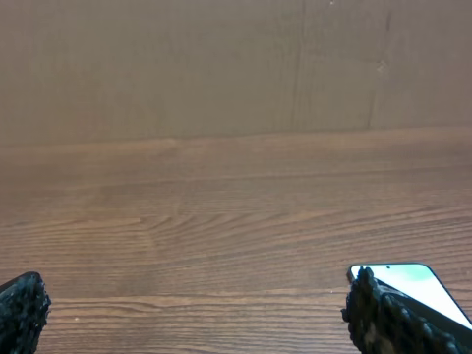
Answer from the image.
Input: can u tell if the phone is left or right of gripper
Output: Right
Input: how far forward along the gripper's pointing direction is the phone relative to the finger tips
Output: 0.149 m
